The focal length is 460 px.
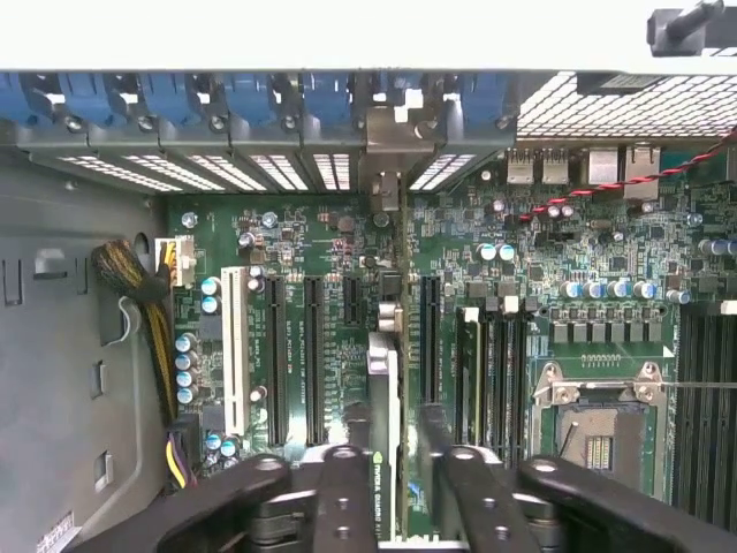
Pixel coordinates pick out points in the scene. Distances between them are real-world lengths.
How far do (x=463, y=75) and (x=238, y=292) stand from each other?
153mm

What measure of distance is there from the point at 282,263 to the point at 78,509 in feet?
0.44

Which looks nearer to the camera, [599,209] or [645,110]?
[645,110]

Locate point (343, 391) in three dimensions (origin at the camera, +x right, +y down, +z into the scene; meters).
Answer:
(-0.013, 0.059, 0.244)

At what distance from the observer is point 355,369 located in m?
0.24

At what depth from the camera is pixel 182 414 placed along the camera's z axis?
9.52 inches

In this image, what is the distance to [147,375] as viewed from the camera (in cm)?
22.6

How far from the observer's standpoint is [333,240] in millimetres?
240

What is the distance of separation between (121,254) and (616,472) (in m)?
0.27

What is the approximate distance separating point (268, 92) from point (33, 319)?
4.24 inches

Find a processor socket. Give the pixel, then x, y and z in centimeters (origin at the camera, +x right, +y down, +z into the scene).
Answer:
(599,421), at (12.8, 7.7, 24.8)

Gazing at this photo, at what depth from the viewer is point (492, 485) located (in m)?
0.09

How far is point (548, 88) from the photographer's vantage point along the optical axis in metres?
0.14

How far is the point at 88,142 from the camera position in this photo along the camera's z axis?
129mm

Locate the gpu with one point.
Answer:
(386, 381)

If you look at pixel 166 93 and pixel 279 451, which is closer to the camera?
pixel 166 93

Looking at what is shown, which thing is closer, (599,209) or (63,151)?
(63,151)

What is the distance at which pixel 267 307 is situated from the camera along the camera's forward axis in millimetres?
237

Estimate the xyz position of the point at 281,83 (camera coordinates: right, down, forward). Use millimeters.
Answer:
(-23, -53, 121)
